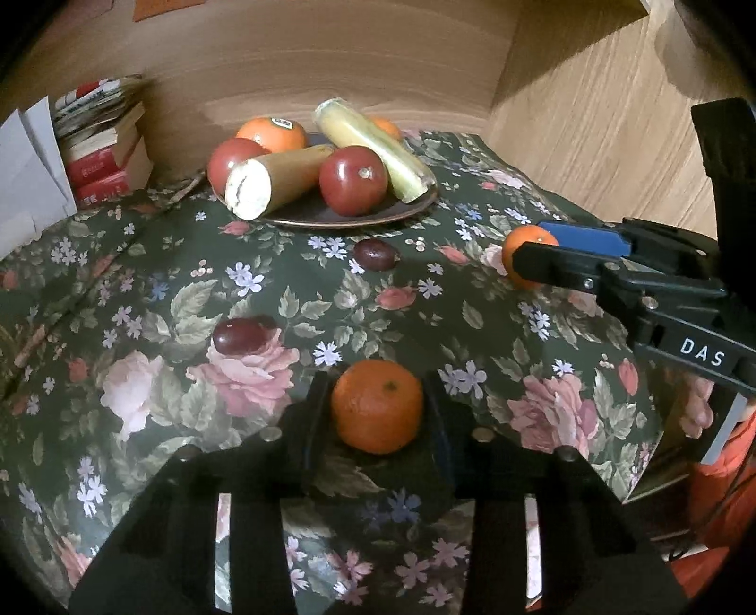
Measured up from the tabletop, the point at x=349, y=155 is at 5.5 cm.
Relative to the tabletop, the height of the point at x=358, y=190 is 3.6 cm.
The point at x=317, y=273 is 0.0 cm above the tabletop.
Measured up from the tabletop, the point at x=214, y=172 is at 4.7 cm.
